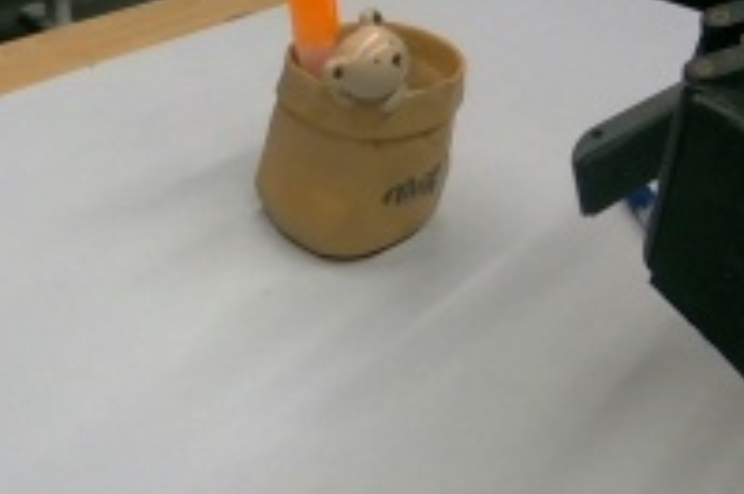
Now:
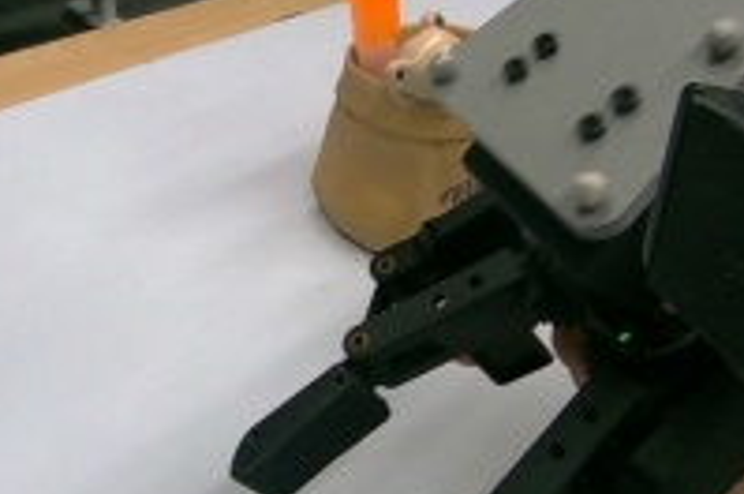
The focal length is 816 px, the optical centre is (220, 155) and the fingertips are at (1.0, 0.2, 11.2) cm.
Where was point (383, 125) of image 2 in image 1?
[323, 125]
